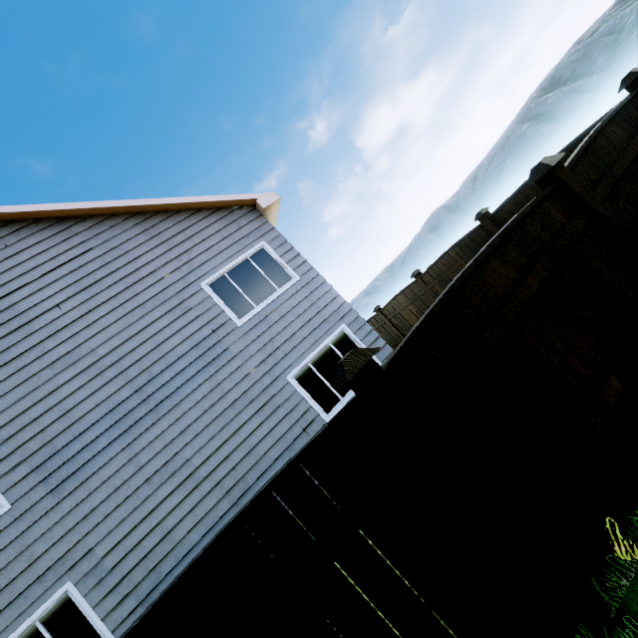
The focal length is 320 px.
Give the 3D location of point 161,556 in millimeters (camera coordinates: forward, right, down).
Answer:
(5758, -2834, 4291)

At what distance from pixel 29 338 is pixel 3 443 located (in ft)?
6.44

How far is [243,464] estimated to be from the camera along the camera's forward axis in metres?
6.55

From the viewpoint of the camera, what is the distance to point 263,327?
757 centimetres

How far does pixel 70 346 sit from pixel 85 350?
29 centimetres

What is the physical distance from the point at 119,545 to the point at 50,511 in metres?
1.34

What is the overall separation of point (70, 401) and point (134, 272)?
294 cm

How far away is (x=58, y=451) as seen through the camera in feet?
19.4

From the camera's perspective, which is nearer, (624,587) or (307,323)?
(624,587)

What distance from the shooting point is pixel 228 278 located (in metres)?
7.81

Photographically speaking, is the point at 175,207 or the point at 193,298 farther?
the point at 175,207

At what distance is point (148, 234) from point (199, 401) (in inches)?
165

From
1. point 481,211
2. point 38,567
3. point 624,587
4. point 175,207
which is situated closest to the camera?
point 624,587

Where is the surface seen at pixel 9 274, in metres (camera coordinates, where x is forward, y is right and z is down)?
(6.69, -6.49, -0.93)

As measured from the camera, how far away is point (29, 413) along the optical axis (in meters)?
6.01

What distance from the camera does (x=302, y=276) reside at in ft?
27.1

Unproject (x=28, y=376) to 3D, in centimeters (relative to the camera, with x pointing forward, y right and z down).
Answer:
(619, -564, 111)

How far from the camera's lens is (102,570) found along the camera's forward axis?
18.1 ft

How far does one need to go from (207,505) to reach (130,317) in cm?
423

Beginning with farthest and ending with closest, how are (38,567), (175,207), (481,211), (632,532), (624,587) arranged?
(175,207) > (481,211) > (38,567) > (632,532) > (624,587)

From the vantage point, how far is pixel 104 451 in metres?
6.08

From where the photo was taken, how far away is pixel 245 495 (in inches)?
251

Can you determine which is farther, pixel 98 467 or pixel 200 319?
pixel 200 319
